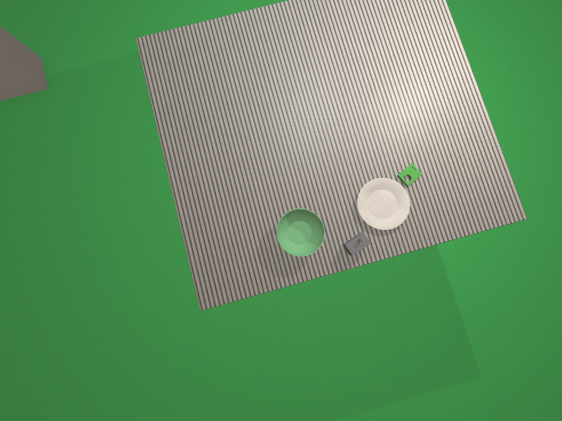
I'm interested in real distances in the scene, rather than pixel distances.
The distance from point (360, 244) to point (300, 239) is 22.9 centimetres.
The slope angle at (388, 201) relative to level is 0 deg.
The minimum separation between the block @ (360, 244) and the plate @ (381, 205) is 4.3 centimetres.
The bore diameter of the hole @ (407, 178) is 3.1 centimetres.
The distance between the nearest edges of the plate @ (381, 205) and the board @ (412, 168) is 2.3 centimetres.
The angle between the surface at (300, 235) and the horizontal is 0 deg.
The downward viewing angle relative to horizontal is 83 deg.
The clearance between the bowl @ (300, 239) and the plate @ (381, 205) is 15.9 centimetres.
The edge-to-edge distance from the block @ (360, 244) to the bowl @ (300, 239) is 8.4 centimetres.
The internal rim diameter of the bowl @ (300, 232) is 17.8 centimetres.
